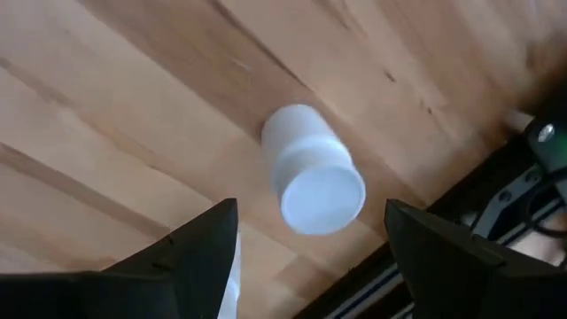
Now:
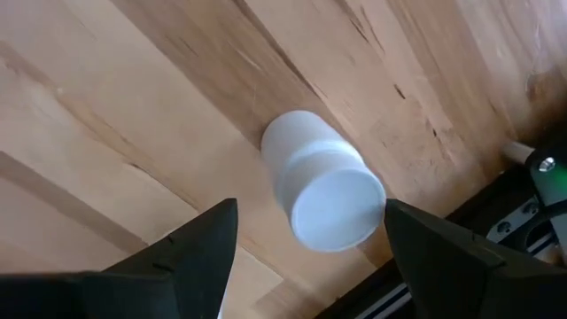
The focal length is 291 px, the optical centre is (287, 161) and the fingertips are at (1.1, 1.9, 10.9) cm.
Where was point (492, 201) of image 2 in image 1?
[493, 171]
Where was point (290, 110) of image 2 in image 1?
[284, 105]
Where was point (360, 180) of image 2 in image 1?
[343, 174]
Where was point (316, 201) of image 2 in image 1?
[301, 192]
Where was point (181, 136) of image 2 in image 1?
[189, 139]
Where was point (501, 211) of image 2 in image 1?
[502, 181]
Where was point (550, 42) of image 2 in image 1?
[548, 8]
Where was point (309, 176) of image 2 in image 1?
[295, 172]
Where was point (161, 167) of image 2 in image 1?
[177, 167]
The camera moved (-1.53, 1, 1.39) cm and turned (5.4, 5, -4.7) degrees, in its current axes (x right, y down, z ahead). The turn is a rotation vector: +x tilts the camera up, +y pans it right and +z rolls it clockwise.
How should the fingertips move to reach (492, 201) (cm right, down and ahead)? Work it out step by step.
Same point in image 1: (493, 171)
Lens distortion: small
With the camera's turn undone = (493, 171) rotated by (-5.4, -5, 4.7) degrees = (456, 212)
Disparity in x = 456 − 492 = -36 px
Pixels from centre = 456 − 287 = 169 px
Depth = (focal length × move right − pixels from centre × move ahead) ÷ disparity = (291 × (-1.53) − 169 × 1.39) ÷ (-36) = (-445.23 − 234.91) ÷ (-36) = -680.14 ÷ (-36) = 18.9 cm
Right of the camera ≈ 13.5 cm
Down from the camera ≈ 2.6 cm
Offset = (right, down, depth) − fingertips = (13.5, 2.6, 18.9) − (1.1, 1.9, 10.9) = (12.4, 0.7, 8.0) cm
Would closing now pinch that exact spot? no
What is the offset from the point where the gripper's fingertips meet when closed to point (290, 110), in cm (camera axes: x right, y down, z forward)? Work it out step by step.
Same point in image 1: (284, 105)
Lens distortion: small
With the camera's turn undone = (284, 105) rotated by (-5.4, -5, 4.7) degrees = (262, 132)
Disparity in x = 262 − 290 = -28 px
Pixels from centre = 262 − 287 = -25 px
Depth = (focal length × move right − pixels from centre × move ahead) ÷ disparity = (291 × (-1.53) − (-25) × 1.39) ÷ (-28) = (-445.23 − (-34.75)) ÷ (-28) = -410.48 ÷ (-28) = 14.7 cm
Right of the camera = (x − centre x) × depth ÷ focal length = (290 − 287) × 14.7 ÷ 291 = 0.2 cm
Down from the camera = (y − centre y) × depth ÷ focal length = (110 − 161) × 14.7 ÷ 291 = -2.6 cm
Offset = (right, down, depth) − fingertips = (0.2, -2.6, 14.7) − (1.1, 1.9, 10.9) = (-0.9, -4.5, 3.8) cm
Would closing now pinch that exact spot? no
